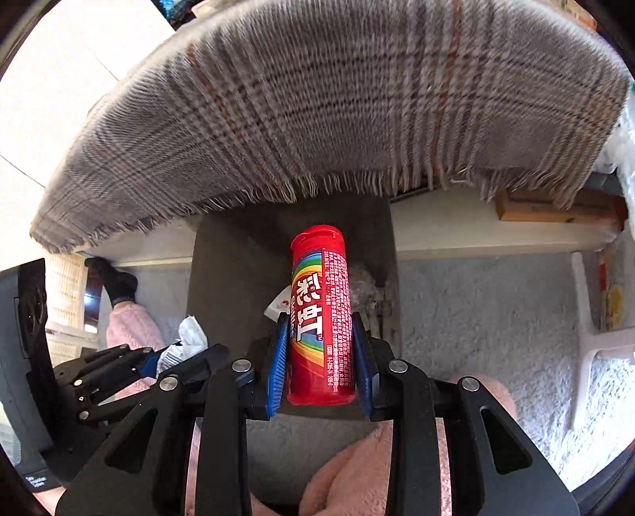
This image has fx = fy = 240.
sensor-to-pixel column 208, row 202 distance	21.1 centimetres
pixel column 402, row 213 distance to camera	36.6 centimetres
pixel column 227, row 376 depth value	6.9 centimetres
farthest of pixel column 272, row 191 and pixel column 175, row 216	pixel column 175, row 216
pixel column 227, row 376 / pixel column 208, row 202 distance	18.5 centimetres
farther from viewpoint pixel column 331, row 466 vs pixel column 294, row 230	pixel column 331, row 466
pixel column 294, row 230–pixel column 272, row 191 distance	3.7 centimetres
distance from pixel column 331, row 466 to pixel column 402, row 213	42.3 centimetres
